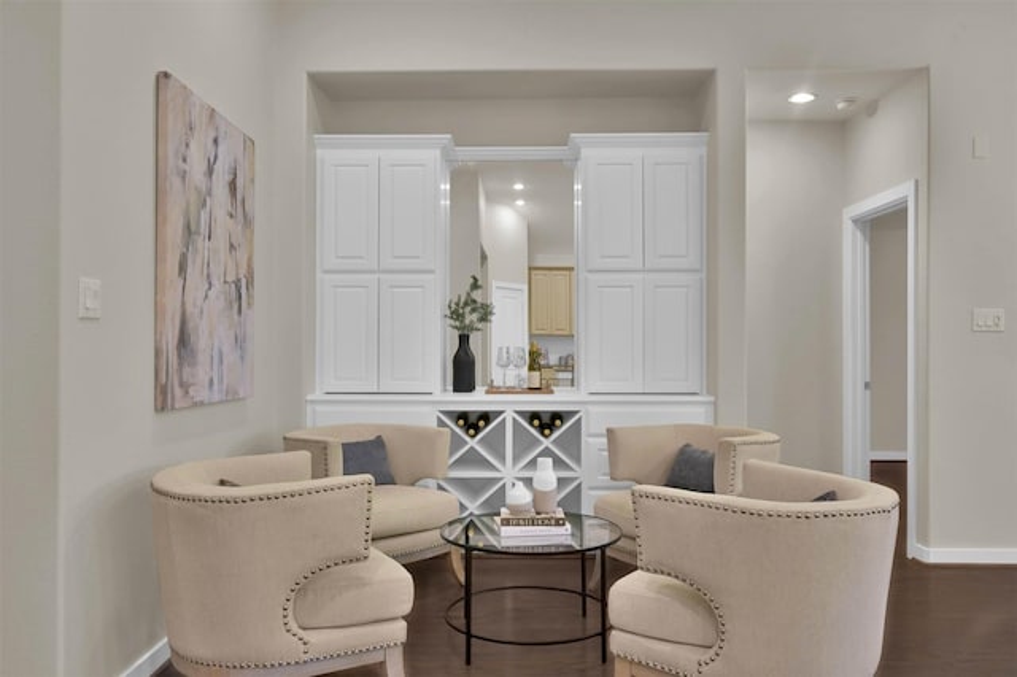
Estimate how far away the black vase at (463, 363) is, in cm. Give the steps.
Edge pixels: (463, 332), (463, 393)
Physical size ≈ 34.8 cm
Apparent size = 393 − 332 = 61 px
Focal length ≈ 780 px
Distance = focal length × physical size ÷ apparent size = 780 × 34.8 ÷ 61 = 445.0 cm
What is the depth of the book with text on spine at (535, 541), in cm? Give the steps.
Edge pixels: (499, 542), (572, 540)
Physical size ≈ 26.5 cm
Apparent size = √((572 − 499)² + (542 − 540)²) = 73 px
Distance = focal length × physical size ÷ apparent size = 780 × 26.5 ÷ 73 = 283.2 cm
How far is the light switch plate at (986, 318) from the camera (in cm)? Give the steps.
Edge pixels: (971, 320), (1005, 320)
Physical size ≈ 18.0 cm
Apparent size = 1005 − 971 = 34 px
Distance = focal length × physical size ÷ apparent size = 780 × 18.0 ÷ 34 = 412.9 cm
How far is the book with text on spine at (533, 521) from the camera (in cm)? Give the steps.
Edge pixels: (496, 522), (569, 522)
Physical size ≈ 27.0 cm
Apparent size = 569 − 496 = 73 px
Distance = focal length × physical size ÷ apparent size = 780 × 27.0 ÷ 73 = 288.5 cm
